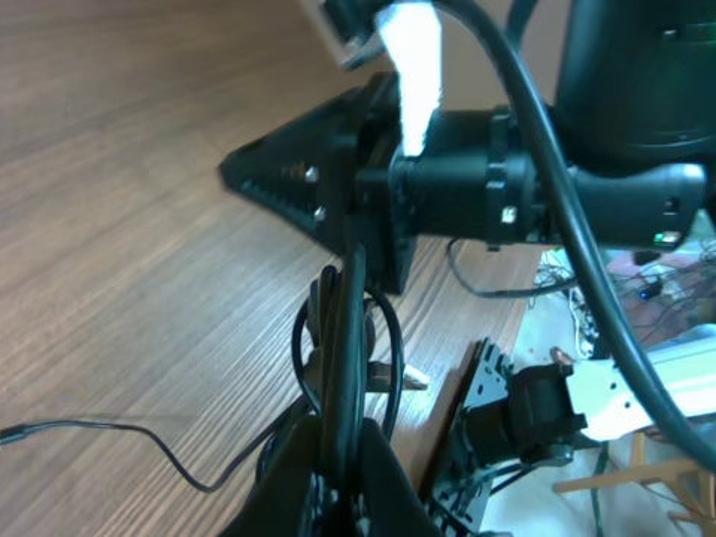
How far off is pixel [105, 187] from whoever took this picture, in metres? It's about 0.461 m away.
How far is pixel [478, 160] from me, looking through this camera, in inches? It's 7.6 in away.
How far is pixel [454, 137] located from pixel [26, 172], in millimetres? ~410 mm
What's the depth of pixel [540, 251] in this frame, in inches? It's about 34.8 in away.
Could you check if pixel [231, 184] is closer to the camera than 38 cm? Yes.
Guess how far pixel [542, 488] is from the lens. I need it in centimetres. Roughly 179.8 cm from the viewpoint.
